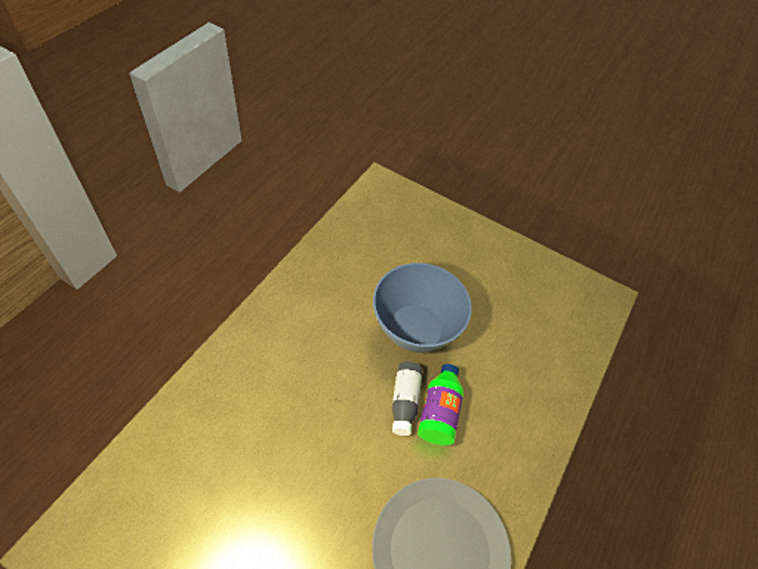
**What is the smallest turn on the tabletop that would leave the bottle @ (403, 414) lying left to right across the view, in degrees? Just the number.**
81

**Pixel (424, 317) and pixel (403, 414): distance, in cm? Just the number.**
20.9

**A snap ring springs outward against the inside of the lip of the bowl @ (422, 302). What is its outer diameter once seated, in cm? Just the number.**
16.2

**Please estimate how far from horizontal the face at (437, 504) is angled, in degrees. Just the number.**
2

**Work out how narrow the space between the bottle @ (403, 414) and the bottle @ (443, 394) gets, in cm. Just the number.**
0.8

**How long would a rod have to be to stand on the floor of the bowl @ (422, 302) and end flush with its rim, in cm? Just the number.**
8.3

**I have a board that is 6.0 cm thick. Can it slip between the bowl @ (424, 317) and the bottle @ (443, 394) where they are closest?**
no

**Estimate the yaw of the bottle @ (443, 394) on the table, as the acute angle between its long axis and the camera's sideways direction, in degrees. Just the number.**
75

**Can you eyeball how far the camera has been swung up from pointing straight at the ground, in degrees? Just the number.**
35

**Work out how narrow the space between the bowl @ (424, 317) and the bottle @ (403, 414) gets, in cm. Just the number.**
1.9

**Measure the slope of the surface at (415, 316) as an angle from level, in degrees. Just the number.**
0

